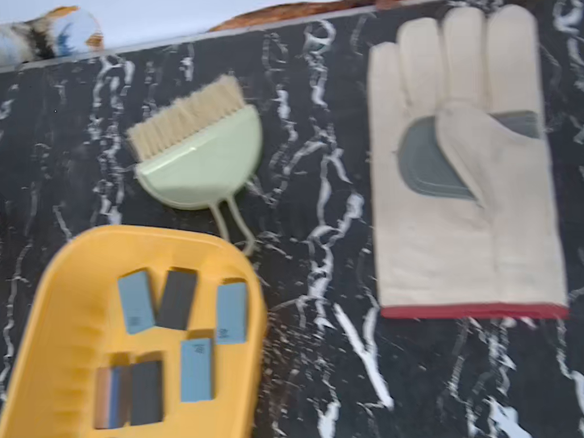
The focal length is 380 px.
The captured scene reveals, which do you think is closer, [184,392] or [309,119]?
[184,392]

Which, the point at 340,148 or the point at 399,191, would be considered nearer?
the point at 399,191

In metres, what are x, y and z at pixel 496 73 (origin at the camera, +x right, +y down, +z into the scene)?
(0.170, -0.110, 0.325)

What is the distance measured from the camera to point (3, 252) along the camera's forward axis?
0.375 meters

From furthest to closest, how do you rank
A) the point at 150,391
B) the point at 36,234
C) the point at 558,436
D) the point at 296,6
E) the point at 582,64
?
the point at 296,6 → the point at 36,234 → the point at 582,64 → the point at 150,391 → the point at 558,436

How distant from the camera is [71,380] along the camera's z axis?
11.78 inches

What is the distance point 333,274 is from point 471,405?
0.135 meters

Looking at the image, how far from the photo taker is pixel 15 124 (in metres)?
0.426

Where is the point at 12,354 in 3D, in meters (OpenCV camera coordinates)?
(-0.245, 0.113, 0.337)

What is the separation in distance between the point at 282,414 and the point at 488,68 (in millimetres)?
311

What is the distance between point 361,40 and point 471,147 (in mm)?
148

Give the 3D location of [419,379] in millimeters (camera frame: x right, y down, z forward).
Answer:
(94, 110, 265)

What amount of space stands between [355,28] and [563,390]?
1.105 feet

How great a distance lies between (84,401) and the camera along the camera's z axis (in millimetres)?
302

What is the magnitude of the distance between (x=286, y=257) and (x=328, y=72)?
6.71 inches

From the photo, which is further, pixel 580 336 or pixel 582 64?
pixel 582 64

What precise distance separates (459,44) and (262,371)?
0.305 metres

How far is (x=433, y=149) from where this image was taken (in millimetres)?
318

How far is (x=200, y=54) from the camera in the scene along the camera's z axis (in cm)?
41.3

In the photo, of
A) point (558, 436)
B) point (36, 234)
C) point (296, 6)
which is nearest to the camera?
point (558, 436)

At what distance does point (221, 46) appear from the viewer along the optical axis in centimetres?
41.1

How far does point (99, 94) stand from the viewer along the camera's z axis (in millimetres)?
418

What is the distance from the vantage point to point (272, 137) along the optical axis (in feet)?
1.184
